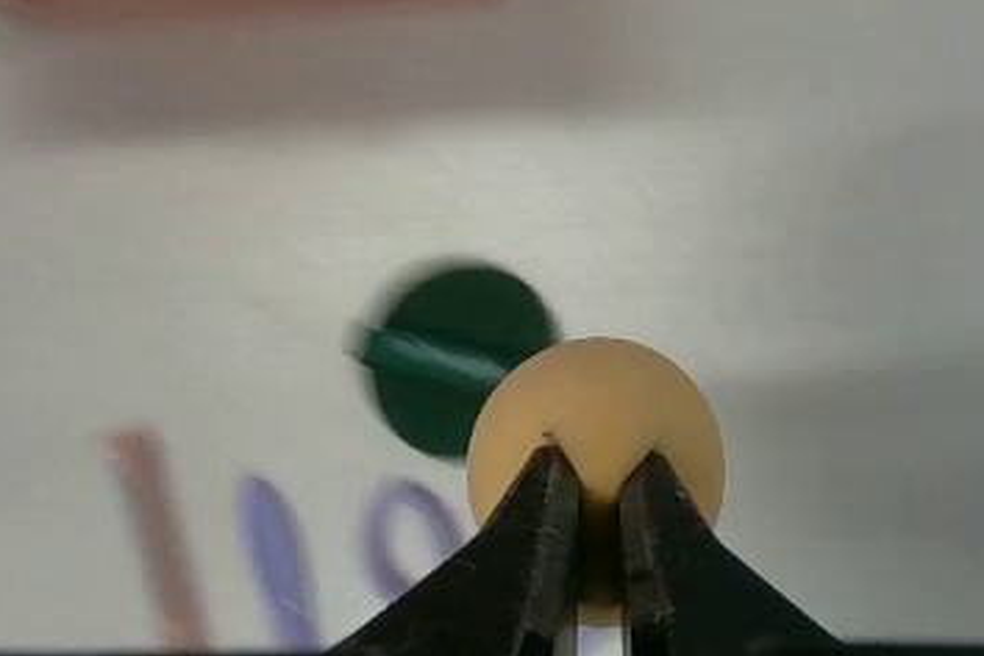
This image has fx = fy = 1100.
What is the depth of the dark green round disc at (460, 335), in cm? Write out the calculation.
Real size ≈ 5.2 cm
Endpoints: (388, 424), (511, 273)
Size in the image = √((511 − 388)² + (424 − 273)²) = 195 px
Distance from the camera = focal length × real size / size in the image = 1100 × 5.2 / 195 = 29.3 cm
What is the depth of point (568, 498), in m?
0.13
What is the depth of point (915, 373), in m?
0.27
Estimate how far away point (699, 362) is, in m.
0.28
